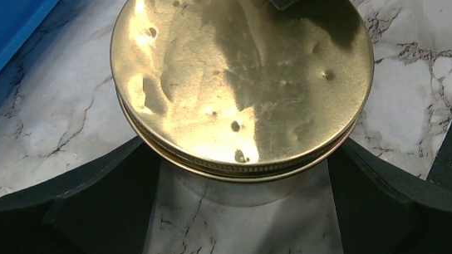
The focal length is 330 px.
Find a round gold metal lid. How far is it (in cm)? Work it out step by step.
Pixel: (240, 88)
Endpoints: (117, 19), (357, 114)
Size in the image = sqrt((357 - 117)**2 + (114 - 19)**2) = 258 px
True size ~ 7.8 cm
Depth = focal length * true size / size in the image = 330 * 7.8 / 258 = 10.0 cm
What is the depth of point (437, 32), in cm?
19.7
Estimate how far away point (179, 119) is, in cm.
8.8
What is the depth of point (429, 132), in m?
0.166
